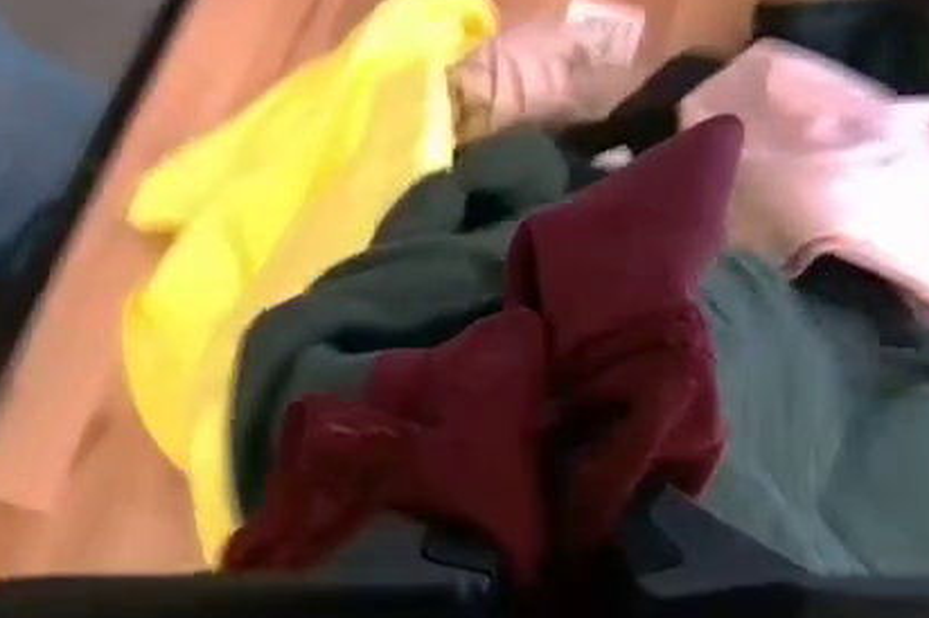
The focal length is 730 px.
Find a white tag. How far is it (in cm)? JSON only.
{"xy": [609, 23], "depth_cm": 48.1}
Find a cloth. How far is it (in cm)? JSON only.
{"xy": [269, 197], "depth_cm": 41.1}
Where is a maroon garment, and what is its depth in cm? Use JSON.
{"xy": [573, 377], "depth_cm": 9.1}
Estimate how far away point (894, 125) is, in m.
0.346
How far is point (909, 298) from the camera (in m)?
0.325
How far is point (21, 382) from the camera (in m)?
0.392
